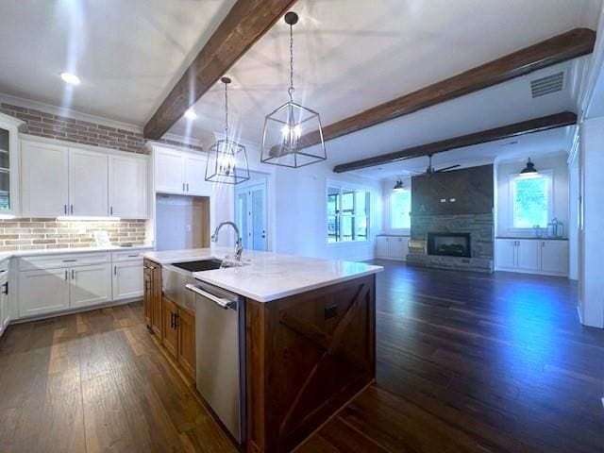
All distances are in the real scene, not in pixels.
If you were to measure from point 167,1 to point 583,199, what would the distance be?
4.69 meters

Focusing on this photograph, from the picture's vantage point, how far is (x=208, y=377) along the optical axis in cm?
172

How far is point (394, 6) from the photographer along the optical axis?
6.37 ft

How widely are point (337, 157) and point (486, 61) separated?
3.90 m

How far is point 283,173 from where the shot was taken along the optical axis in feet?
19.5

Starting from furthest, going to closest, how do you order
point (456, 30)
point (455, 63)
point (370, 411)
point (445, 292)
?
point (445, 292), point (455, 63), point (456, 30), point (370, 411)

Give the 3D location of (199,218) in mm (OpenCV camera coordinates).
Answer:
(-1930, -151, 4957)

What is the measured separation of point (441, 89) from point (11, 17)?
3.97 metres

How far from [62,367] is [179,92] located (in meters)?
2.87

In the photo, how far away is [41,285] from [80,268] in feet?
1.37

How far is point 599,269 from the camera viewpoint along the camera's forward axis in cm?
302

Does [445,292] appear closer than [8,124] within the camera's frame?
No

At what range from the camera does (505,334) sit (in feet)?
9.32

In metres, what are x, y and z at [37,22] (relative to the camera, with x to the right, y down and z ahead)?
(-2.10, -1.62, 2.09)

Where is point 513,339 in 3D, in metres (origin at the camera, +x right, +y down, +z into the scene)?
(2.19, 1.17, 2.72)

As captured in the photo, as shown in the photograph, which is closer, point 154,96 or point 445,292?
point 154,96

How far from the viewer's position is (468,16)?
2.04 m

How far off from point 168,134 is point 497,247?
773cm

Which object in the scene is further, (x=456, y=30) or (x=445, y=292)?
(x=445, y=292)

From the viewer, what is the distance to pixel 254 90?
3.18 metres

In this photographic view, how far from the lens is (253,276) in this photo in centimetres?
172

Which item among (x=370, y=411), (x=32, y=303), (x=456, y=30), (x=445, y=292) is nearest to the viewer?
(x=370, y=411)

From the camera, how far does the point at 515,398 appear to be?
6.01 ft
